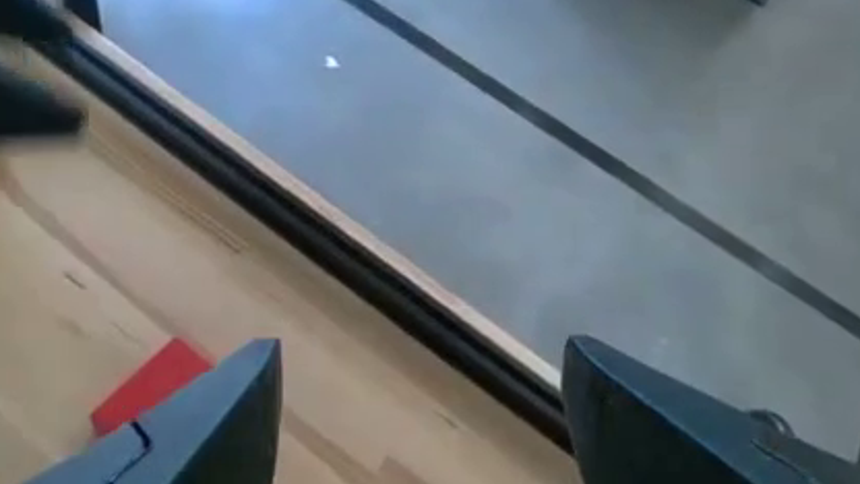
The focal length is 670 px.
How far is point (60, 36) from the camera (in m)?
0.219
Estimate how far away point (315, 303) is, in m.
0.416
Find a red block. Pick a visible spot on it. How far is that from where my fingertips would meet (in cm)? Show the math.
Where the fingertips would meet: at (433, 363), depth ≈ 10.9 cm
Red block: at (176, 365), depth ≈ 36.1 cm
Forward = object depth - fingertip depth = 36.1 - 10.9 = 25.2 cm
Right of the fingertips ≈ -11.4 cm
Down from the fingertips ≈ 4.4 cm
Total distance = √(forward² + right² + down²) = √(25.2² + (-11.4)² + 4.4²) = 28.0 cm
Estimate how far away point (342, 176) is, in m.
1.623
